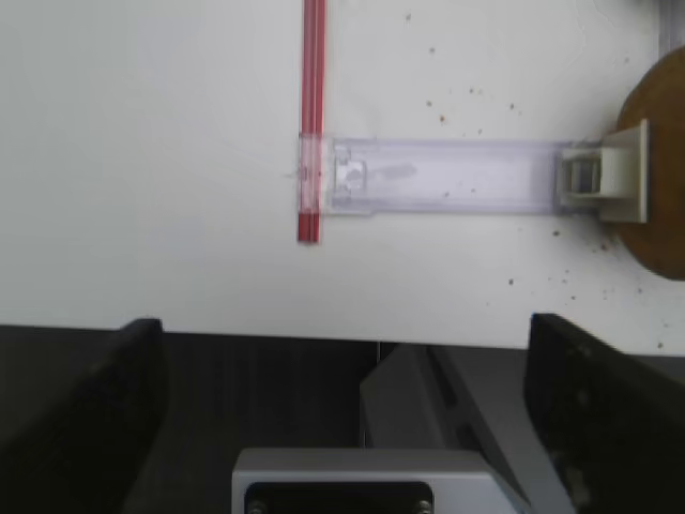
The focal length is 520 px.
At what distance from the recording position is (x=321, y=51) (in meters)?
0.249

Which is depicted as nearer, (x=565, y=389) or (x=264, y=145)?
(x=565, y=389)

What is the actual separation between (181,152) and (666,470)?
0.232 m

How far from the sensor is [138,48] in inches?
9.90

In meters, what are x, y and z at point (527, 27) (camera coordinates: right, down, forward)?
(0.086, -0.096, 0.247)

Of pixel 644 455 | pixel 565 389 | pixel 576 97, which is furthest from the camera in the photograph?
pixel 576 97

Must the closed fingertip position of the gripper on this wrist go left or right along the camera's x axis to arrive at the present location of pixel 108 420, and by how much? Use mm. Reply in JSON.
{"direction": "left", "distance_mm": 38}

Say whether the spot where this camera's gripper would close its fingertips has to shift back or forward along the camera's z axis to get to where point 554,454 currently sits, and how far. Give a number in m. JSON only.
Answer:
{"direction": "back", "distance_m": 0.028}

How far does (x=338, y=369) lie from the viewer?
2.484 ft

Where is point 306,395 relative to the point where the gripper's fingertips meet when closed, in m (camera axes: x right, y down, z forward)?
(-0.055, 0.209, 0.643)

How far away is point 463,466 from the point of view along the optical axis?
23.5cm

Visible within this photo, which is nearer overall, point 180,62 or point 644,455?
point 644,455

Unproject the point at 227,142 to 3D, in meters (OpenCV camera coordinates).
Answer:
(-0.056, -0.043, 0.251)

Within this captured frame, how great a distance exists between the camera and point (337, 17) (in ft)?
0.817

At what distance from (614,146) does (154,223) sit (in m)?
0.209

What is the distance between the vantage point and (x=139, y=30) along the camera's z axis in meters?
0.251

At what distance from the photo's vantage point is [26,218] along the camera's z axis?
10.06 inches

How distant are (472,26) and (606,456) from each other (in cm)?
21.7

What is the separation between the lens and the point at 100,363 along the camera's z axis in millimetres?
94

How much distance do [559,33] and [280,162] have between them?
144 millimetres

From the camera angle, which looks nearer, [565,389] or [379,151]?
[565,389]

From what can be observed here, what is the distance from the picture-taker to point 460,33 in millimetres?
248

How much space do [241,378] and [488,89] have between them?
24.66 inches

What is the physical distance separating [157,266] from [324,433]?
23.25 inches

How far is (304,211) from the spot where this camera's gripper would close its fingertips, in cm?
13.6

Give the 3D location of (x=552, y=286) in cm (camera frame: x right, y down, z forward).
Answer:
(9.9, 2.5, 25.0)

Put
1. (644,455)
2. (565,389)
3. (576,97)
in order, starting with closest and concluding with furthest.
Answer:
(644,455) < (565,389) < (576,97)
